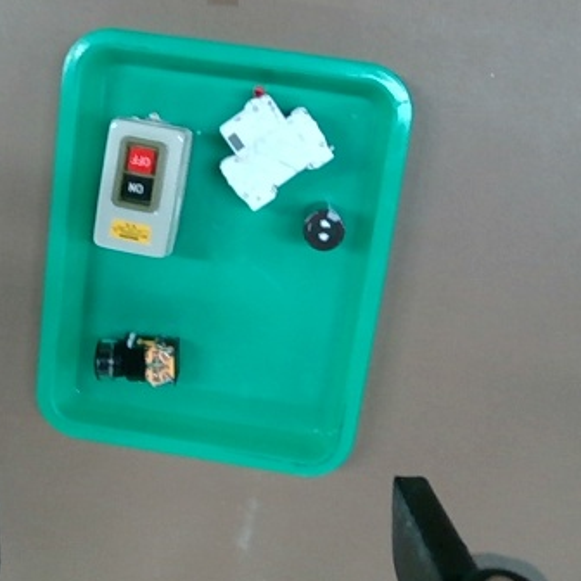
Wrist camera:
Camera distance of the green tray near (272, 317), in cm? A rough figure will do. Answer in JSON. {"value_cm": 56}
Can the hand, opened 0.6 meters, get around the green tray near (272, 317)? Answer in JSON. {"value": true}
